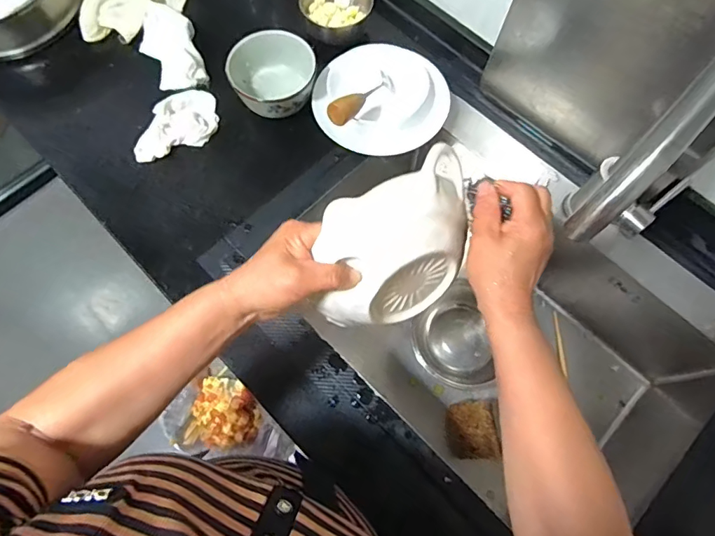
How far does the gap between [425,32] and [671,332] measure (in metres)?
0.599

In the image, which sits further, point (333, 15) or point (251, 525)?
point (333, 15)

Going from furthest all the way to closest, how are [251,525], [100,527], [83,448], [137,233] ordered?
1. [137,233]
2. [83,448]
3. [251,525]
4. [100,527]

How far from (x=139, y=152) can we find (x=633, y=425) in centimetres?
81.6

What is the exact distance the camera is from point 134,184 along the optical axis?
2.142 feet

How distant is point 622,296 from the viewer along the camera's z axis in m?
0.661

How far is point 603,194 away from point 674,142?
5.4 centimetres

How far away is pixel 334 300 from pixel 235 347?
25.0 cm

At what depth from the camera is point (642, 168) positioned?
1.028 ft

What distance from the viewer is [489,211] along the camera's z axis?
38.3cm

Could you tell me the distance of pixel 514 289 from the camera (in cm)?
36.0

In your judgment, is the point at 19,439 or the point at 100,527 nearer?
the point at 100,527

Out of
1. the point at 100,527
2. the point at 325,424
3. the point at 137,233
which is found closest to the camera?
the point at 100,527

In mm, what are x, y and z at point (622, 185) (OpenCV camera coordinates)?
(182, -57, 321)

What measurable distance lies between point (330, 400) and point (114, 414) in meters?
0.277

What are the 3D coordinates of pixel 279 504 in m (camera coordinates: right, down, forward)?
(-0.051, 0.156, 0.307)

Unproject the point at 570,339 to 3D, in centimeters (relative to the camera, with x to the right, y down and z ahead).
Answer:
(35.0, 11.7, 76.7)

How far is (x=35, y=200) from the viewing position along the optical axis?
1373mm

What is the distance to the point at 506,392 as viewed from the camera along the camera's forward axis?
353mm

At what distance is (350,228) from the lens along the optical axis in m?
0.357

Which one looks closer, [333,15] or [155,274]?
[155,274]

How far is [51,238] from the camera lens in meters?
1.380

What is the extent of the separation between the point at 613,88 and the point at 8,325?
162.4cm
